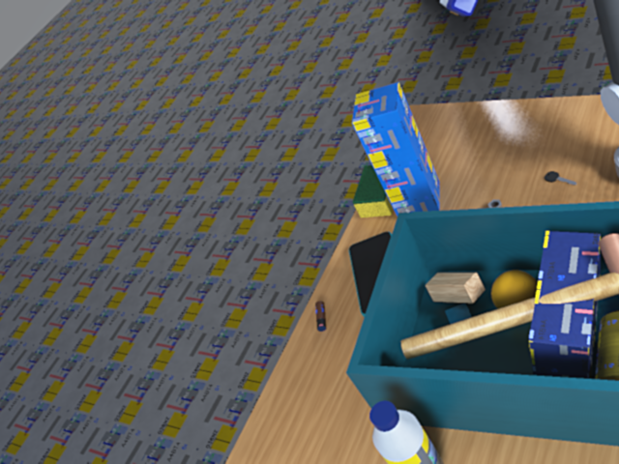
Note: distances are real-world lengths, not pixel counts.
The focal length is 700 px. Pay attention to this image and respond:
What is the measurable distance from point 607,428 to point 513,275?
22.8 centimetres

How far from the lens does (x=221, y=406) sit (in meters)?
2.164

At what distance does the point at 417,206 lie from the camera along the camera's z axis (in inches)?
44.50

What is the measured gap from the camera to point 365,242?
1.143m

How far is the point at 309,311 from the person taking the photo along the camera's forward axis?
43.38 inches

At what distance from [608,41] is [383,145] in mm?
338

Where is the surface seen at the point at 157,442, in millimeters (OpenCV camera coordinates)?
(-465, 643, 2176)

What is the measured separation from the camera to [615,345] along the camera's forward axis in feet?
2.530

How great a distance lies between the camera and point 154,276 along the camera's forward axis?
9.032 ft

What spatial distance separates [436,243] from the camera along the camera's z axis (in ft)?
3.260

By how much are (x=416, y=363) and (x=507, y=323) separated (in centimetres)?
16.6

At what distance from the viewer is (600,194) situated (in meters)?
1.014

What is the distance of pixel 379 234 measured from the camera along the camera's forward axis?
1.141 m

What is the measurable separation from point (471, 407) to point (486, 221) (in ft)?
0.828

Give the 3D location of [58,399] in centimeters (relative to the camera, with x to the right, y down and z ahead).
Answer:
(-87.5, 58.6, 250.1)

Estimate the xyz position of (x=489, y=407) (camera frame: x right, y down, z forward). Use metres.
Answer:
(0.204, 0.199, 0.790)

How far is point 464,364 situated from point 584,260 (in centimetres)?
20.5

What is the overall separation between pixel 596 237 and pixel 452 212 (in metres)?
0.188
